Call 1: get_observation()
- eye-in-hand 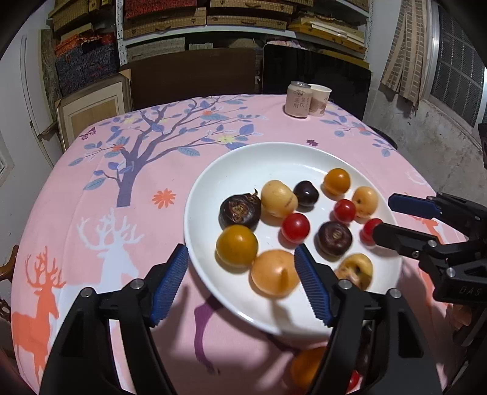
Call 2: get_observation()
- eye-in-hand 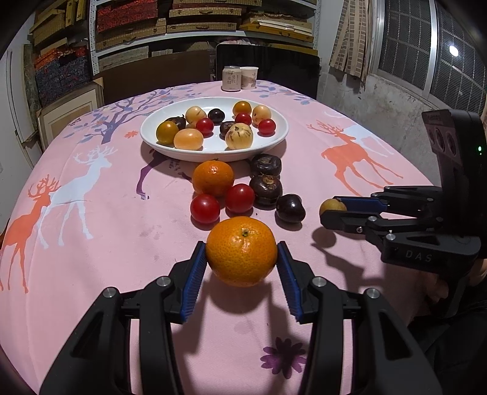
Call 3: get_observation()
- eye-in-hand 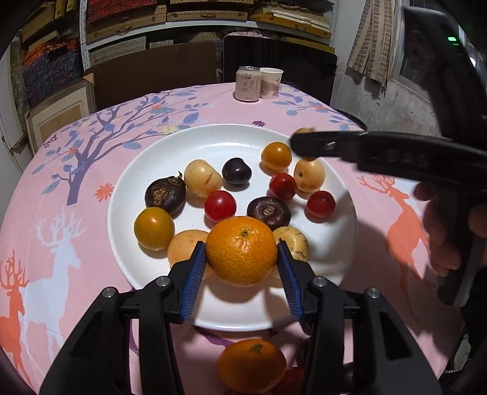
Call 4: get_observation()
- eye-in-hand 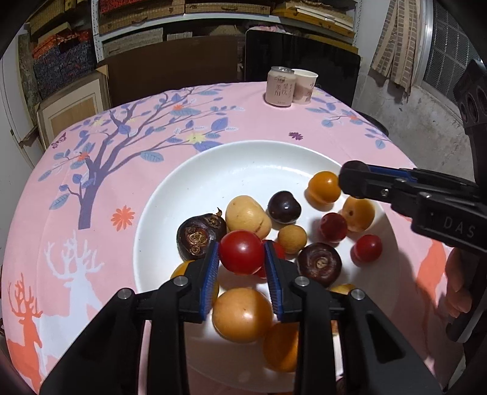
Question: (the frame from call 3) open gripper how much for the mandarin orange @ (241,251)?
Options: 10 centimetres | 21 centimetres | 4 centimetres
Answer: 4 centimetres

